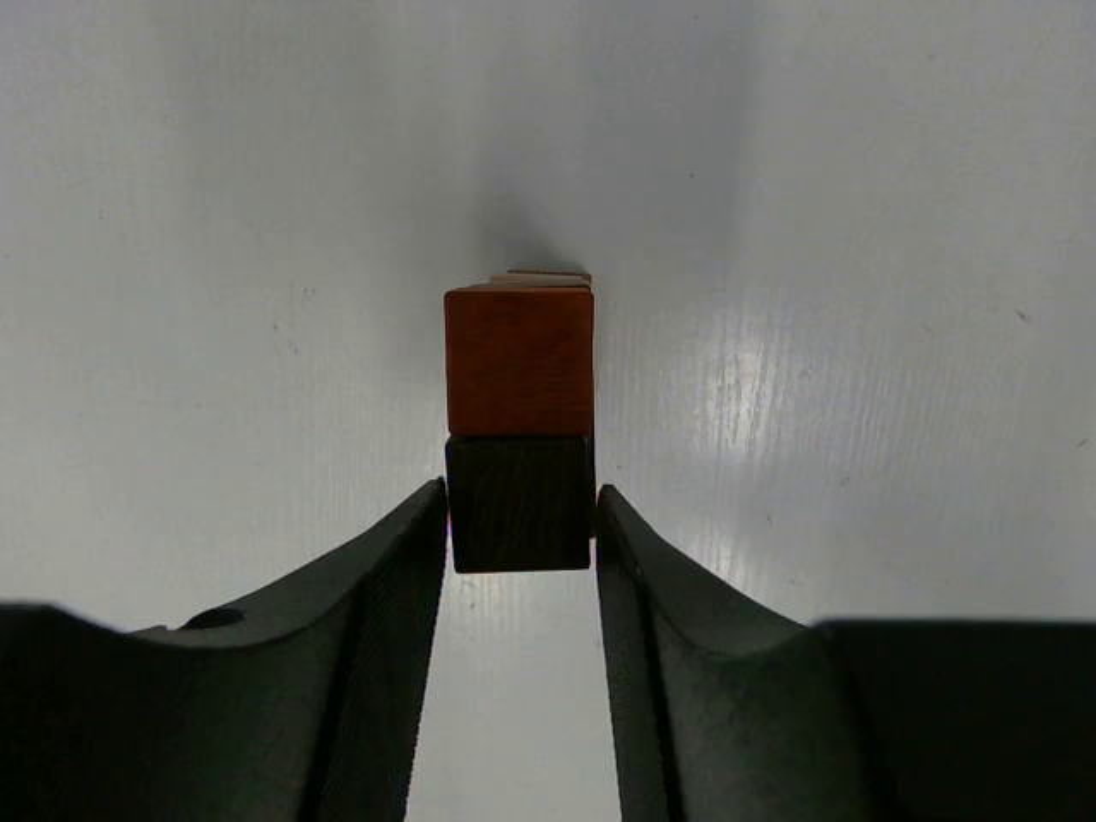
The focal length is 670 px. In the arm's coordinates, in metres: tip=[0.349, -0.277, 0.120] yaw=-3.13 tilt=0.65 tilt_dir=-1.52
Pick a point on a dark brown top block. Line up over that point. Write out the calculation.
Dark brown top block: at (519, 507)
Spot straight below the gripper: (519, 494)
Offset right in the picture ≈ 0.001 m
Offset up in the picture ≈ -0.001 m
Picture right, in the arm's axes = (cos(yaw), sin(yaw)) = (cos(-3.13), sin(-3.13)) = (-1.000, -0.012)
Picture up, in the arm's axes = (-sin(yaw), cos(yaw)) = (0.012, -1.000)
Move = offset right · picture right + offset up · picture up = 0.001 · (-1.000, -0.012) + (-0.001) · (0.012, -1.000) = (-0.001, 0.001) m
Target = tip + move = (0.349, -0.277) + (-0.001, 0.001) = (0.348, -0.276) m
Distance to move = √((-0.001)² + 0.001²) = 0.001 m
Lined up already (within 0.02 m)? 0.001 < 0.02, so yes
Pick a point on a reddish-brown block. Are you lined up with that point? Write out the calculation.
Reddish-brown block: at (519, 360)
Spot straight below the gripper: (519, 494)
Offset right in the picture ≈ 0.000 m
Offset up in the picture ≈ 0.031 m
Picture right, in the arm's axes = (cos(yaw), sin(yaw)) = (cos(-3.13), sin(-3.13)) = (-1.000, -0.012)
Picture up, in the arm's axes = (-sin(yaw), cos(yaw)) = (0.012, -1.000)
Move = offset right · picture right + offset up · picture up = 0.000 · (-1.000, -0.012) + 0.031 · (0.012, -1.000) = (0.000, -0.031) m
Target = tip + move = (0.349, -0.277) + (0.000, -0.031) = (0.349, -0.308) m
Distance to move = √(0.000² + (-0.031)²) = 0.031 m
Lined up (within 0.02 m)? 0.031 ≥ 0.02, so no
